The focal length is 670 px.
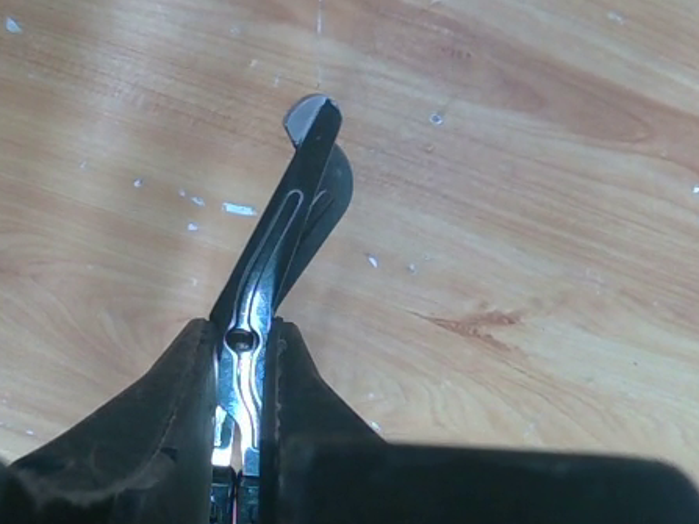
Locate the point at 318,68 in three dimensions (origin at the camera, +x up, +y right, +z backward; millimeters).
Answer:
(46, -8, -160)

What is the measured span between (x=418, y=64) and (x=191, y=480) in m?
0.108

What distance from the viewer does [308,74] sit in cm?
16.0

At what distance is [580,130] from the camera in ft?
0.563

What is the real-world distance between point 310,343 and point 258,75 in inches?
2.99

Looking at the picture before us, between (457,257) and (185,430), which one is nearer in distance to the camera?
(185,430)

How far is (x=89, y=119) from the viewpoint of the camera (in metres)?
0.160

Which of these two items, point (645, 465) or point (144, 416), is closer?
point (645, 465)

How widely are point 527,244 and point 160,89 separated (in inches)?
4.04

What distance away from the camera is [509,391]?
0.203 meters

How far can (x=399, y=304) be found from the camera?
0.188 meters

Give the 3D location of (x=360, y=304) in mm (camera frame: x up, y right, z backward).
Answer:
(-12, 2, -187)

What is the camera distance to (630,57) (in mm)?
165

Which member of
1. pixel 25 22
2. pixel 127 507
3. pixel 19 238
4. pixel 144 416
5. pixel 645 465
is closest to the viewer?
pixel 645 465

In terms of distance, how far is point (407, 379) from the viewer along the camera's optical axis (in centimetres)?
19.9

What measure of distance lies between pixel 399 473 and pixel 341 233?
14.5 centimetres

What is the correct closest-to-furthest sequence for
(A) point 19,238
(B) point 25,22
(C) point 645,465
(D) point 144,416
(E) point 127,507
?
1. (C) point 645,465
2. (E) point 127,507
3. (D) point 144,416
4. (B) point 25,22
5. (A) point 19,238

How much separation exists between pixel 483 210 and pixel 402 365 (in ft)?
0.166

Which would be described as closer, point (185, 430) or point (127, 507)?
point (127, 507)

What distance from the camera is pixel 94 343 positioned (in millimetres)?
187

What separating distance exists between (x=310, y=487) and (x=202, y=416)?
0.095 m

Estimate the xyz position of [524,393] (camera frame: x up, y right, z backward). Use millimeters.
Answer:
(-38, 50, -204)

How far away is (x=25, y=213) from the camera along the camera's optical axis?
0.168 metres
